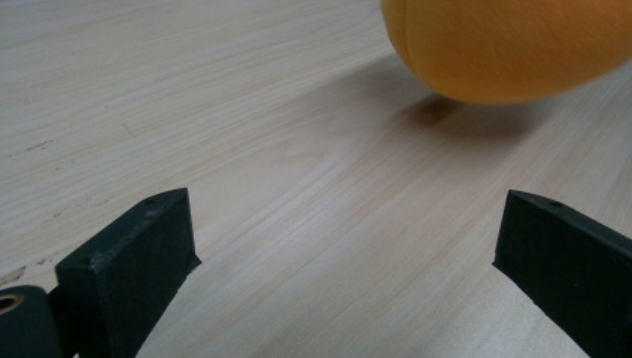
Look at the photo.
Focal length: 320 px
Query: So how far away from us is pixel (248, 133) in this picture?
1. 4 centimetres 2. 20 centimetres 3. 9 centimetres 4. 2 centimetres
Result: 2
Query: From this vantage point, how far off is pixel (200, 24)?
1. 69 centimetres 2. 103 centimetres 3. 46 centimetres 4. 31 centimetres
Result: 4
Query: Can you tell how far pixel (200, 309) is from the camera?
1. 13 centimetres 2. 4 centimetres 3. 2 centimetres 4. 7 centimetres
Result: 1
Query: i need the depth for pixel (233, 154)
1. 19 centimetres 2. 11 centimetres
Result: 1
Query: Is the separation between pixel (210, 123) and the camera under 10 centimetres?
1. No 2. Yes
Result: 1
